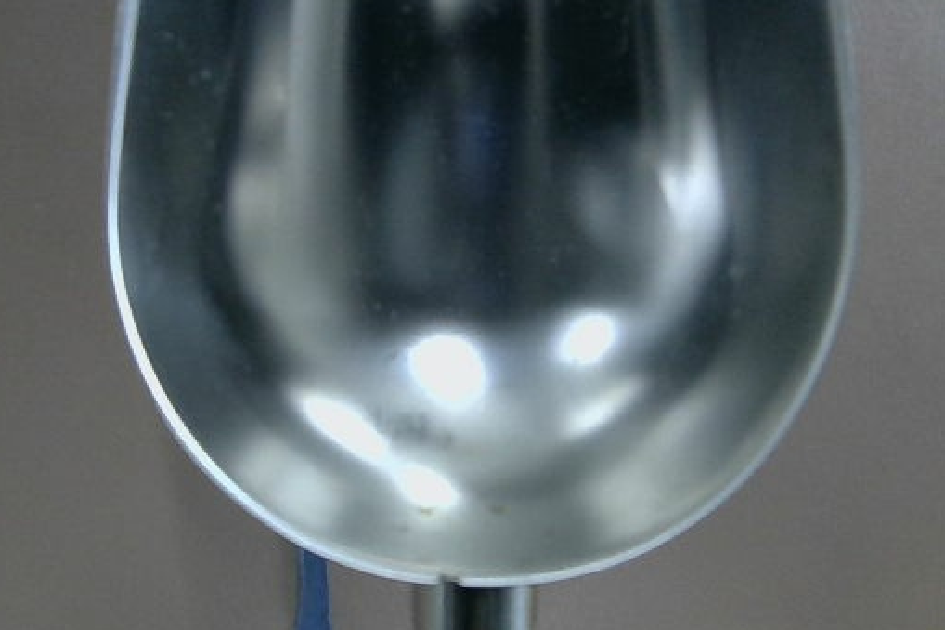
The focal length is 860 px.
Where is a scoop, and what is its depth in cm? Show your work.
Position in the image: (479, 216)
Endpoints: (130, 341), (828, 341)
Apparent size = 828 - 130 = 698 px
Physical size ≈ 10.0 cm
Distance = focal length · physical size / apparent size = 860 · 10.0 / 698 = 12.3 cm
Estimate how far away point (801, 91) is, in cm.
13.3
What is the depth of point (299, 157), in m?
0.125
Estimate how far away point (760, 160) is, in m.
0.128
